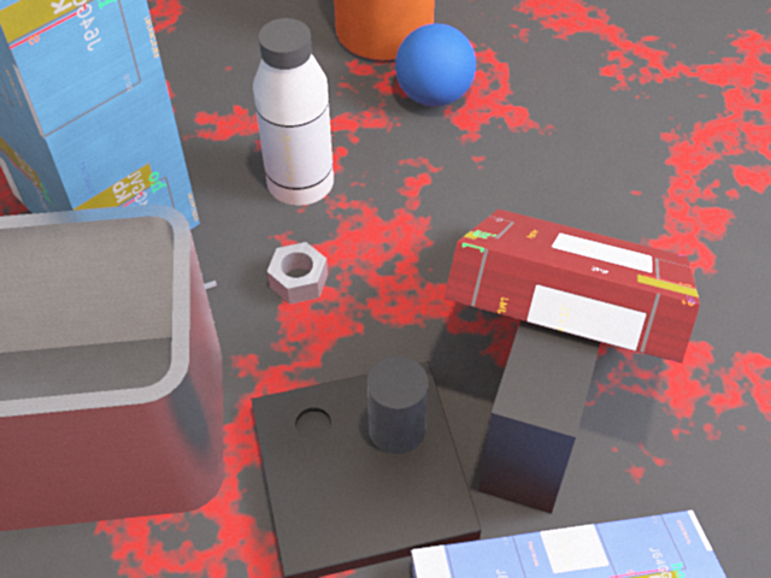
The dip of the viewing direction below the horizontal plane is 54°.
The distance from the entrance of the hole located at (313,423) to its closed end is 0.005 meters.
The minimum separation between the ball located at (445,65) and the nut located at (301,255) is 0.144 meters.
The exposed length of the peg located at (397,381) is 0.050 meters.
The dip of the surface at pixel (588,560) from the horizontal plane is 18°.
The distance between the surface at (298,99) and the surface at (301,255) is 0.097 meters.
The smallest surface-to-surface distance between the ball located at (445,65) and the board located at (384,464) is 0.206 meters.
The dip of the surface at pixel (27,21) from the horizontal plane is 90°.
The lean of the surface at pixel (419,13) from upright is 0°.
